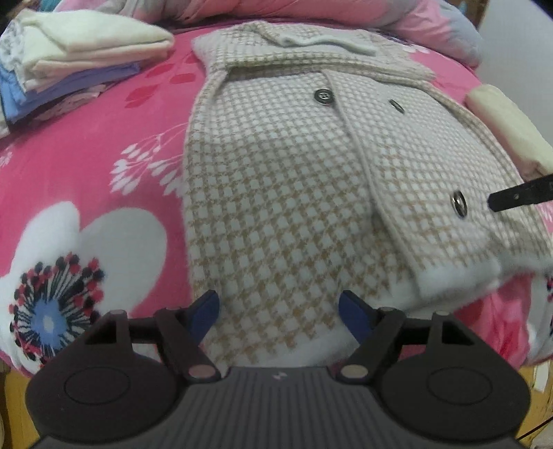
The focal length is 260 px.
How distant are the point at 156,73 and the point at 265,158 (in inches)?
11.41

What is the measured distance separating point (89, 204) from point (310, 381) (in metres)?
0.258

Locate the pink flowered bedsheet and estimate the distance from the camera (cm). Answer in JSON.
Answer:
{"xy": [86, 155], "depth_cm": 23.7}

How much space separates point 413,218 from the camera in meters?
0.184

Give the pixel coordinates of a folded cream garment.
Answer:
(507, 131)

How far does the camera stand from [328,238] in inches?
7.34

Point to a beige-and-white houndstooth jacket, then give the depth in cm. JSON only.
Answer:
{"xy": [293, 193], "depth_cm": 20.7}

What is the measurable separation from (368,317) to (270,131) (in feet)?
0.662

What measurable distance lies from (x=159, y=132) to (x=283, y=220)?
18.5cm

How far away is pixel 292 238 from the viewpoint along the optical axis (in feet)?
0.617

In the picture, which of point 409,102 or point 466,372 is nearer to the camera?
point 466,372

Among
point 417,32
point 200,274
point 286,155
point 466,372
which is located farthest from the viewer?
point 417,32

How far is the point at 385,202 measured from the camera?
0.192m

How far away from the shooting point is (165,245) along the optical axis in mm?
197

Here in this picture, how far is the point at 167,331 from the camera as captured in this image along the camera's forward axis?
0.080 metres

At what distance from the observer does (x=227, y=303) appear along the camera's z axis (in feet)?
0.542

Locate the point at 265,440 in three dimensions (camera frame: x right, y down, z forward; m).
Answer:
(-0.003, 0.041, 0.039)

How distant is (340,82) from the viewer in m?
0.284

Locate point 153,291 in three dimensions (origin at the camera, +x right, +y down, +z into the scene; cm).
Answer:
(-9.6, 4.5, 17.8)

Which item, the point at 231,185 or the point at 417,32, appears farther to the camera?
the point at 417,32
